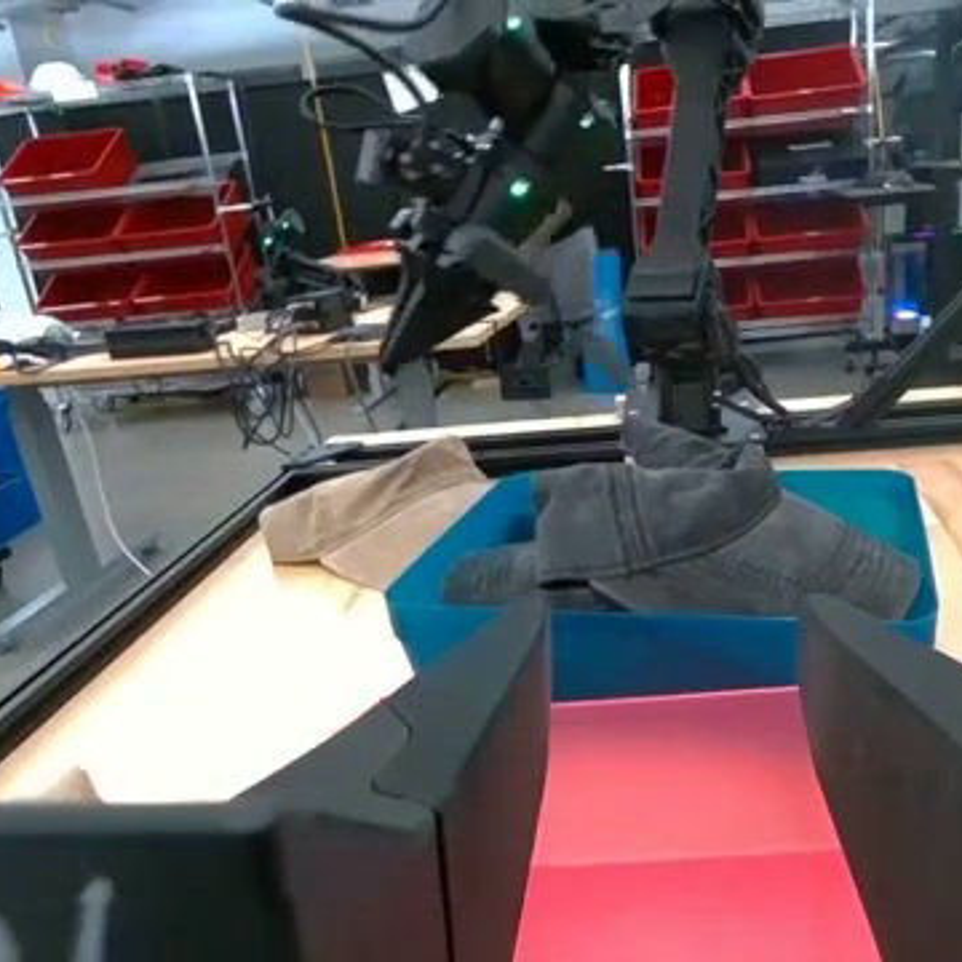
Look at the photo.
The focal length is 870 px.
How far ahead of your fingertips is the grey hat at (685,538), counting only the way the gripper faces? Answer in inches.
That'd be 10in.
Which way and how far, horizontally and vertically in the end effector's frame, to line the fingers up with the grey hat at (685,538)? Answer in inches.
You'd move 1in right and 4in down.
